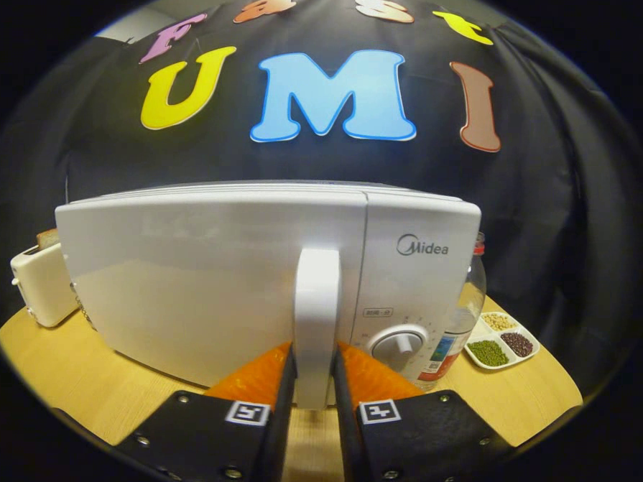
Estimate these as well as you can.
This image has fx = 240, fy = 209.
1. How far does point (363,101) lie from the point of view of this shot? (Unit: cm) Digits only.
43.0
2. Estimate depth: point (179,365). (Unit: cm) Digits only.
16.2
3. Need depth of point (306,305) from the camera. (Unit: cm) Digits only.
10.0
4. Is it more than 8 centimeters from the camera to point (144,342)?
yes
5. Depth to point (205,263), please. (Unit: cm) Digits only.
12.2
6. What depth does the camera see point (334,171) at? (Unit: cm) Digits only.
48.7
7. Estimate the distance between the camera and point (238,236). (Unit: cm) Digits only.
11.6
